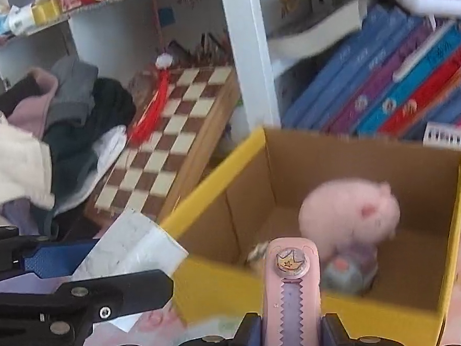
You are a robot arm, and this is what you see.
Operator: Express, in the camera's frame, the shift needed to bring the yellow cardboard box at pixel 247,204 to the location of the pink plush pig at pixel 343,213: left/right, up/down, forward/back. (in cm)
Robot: right by 10.1 cm, down by 1.3 cm, back by 6.2 cm
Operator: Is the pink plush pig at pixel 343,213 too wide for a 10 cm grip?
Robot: no
